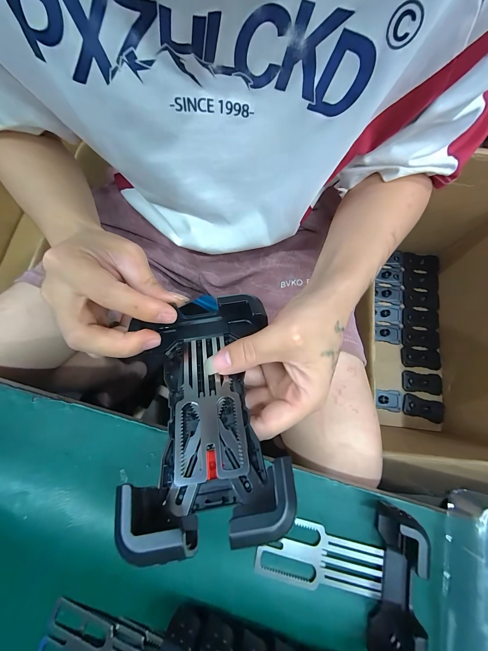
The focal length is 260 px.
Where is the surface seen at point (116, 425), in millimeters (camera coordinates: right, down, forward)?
(-113, 89, 229)

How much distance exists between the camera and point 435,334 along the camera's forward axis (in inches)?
32.19

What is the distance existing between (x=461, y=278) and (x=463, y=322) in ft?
0.432

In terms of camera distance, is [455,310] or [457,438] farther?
[455,310]

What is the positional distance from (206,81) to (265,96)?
0.048m

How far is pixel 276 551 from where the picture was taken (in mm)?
204

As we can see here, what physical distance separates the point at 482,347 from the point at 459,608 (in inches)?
27.68

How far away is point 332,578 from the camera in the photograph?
0.650 feet

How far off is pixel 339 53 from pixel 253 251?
0.244 meters

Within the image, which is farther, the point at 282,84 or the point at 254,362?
the point at 282,84

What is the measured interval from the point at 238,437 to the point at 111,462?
13.7 centimetres

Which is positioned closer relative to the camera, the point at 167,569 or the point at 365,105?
the point at 365,105

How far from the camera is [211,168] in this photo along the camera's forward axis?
0.885ft

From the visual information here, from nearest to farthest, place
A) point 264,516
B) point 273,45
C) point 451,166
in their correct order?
point 264,516, point 273,45, point 451,166

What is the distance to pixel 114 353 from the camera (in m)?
0.160

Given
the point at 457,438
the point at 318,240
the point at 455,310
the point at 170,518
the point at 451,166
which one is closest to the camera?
the point at 170,518

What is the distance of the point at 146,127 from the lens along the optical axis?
23.0 cm

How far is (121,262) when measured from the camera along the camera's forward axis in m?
0.188

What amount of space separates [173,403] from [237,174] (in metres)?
0.237

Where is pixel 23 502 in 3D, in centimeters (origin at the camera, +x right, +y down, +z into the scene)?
(-17.8, 14.3, 20.8)

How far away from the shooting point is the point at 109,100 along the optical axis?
207mm

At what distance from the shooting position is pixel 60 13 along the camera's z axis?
0.165 metres

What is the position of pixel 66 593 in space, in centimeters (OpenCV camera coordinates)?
(-13.6, 20.5, 19.7)
